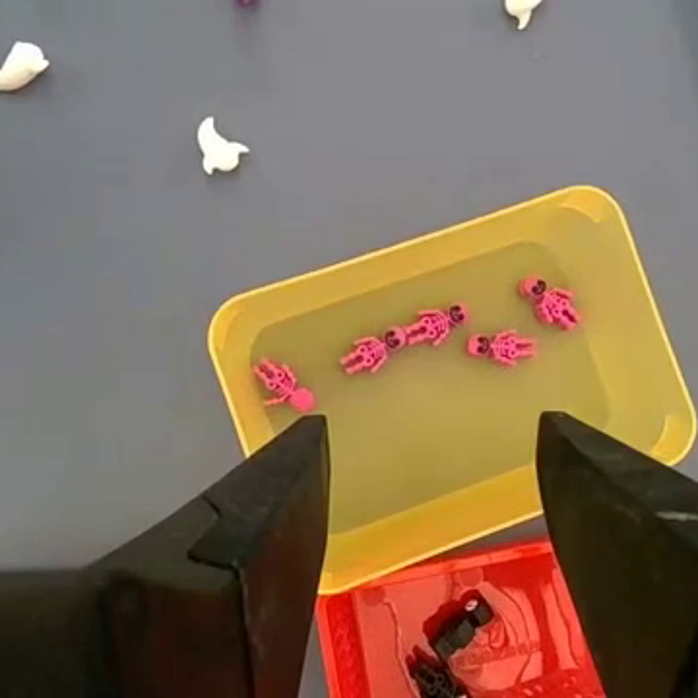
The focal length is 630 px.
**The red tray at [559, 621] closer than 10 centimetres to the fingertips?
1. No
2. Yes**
1.

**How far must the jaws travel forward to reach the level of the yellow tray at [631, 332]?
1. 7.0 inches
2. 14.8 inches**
1.

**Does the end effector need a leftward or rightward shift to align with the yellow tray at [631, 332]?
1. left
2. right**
2.

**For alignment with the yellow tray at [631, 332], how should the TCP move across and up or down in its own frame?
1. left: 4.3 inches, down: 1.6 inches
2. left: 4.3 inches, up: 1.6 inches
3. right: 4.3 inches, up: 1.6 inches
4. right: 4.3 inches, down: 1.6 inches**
4.

